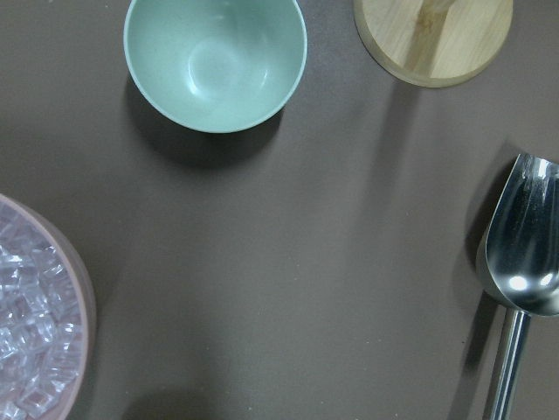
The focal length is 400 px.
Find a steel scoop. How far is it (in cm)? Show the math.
Position in the image: (522, 255)
Edge pixels: (517, 157), (517, 375)
Apparent size = 375 - 157 = 218 px
Actual size ~ 18.6 cm
Distance from the camera = focal length * actual size / apparent size = 400 * 18.6 / 218 = 34.1 cm
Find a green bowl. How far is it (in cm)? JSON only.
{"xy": [215, 61], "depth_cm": 34.5}
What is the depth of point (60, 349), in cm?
27.9
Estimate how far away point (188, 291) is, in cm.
35.0
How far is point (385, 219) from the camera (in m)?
0.368
